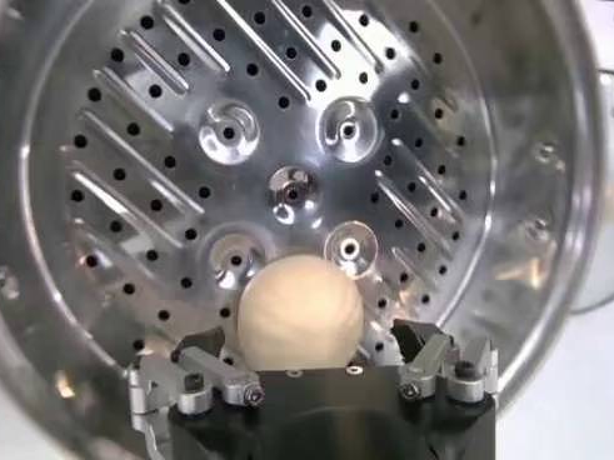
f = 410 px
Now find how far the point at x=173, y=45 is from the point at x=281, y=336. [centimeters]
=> The 3D distance between the point at x=281, y=336 and the point at x=173, y=45 comes to 16.2cm.
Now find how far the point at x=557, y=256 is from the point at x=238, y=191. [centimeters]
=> The 3D distance between the point at x=238, y=191 and the point at x=557, y=256 comes to 18.5cm.
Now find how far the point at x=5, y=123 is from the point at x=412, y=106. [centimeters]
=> The 3D distance between the point at x=412, y=106 and the point at x=5, y=123 comes to 21.7cm.
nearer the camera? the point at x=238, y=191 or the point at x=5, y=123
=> Of the point at x=238, y=191 and the point at x=5, y=123, the camera is closer to the point at x=5, y=123.
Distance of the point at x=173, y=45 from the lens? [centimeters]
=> The point at x=173, y=45 sits 21.4cm from the camera.
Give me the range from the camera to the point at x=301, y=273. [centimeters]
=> Along the camera's viewing axis, the point at x=301, y=273 is 22.8cm out.
